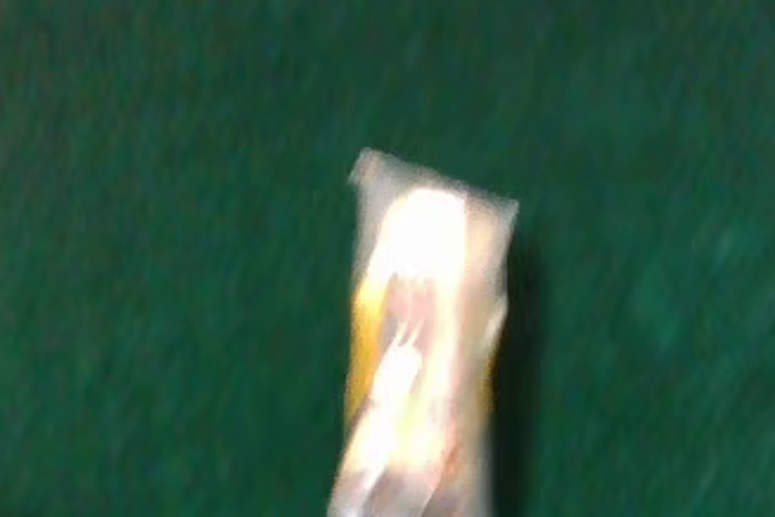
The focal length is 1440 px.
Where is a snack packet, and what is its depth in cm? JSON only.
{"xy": [411, 503], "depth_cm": 41.9}
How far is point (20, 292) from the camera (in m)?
0.50
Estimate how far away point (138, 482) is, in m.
0.46
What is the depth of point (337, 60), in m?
0.55
